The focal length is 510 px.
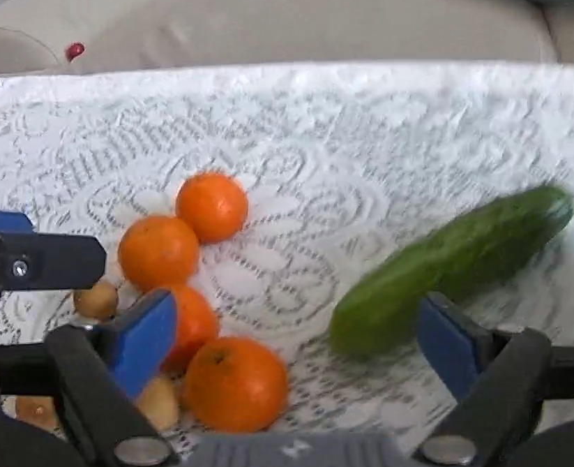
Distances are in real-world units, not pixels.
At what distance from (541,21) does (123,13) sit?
744mm

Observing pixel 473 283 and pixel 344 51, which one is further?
pixel 344 51

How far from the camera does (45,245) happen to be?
0.15 meters

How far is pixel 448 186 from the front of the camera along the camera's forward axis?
1.102 feet

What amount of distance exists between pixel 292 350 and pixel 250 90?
32.3 centimetres

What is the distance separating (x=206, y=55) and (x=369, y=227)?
1.361ft

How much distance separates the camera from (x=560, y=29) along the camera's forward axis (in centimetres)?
57.0

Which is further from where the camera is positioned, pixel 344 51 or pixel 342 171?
pixel 344 51

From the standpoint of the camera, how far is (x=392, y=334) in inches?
9.08

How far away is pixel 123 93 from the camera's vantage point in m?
0.56

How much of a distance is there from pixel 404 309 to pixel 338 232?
0.326 ft

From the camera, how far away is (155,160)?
0.43 metres

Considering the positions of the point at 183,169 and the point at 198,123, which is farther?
the point at 198,123

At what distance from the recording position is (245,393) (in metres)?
0.21

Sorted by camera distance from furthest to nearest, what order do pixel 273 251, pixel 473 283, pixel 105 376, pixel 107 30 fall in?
1. pixel 107 30
2. pixel 273 251
3. pixel 473 283
4. pixel 105 376

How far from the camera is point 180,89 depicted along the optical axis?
54.3cm

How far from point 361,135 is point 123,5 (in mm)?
754

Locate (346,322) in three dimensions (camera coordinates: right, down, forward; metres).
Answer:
(0.027, 0.040, 0.232)

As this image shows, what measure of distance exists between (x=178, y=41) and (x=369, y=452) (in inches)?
28.14

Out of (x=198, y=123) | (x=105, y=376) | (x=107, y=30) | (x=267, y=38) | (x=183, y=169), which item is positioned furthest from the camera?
(x=107, y=30)

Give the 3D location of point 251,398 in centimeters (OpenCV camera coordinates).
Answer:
(-1.5, 6.8, 20.8)

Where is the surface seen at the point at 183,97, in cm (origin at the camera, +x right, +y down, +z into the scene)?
(-10.8, -14.0, 52.3)

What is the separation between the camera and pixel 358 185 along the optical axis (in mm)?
355
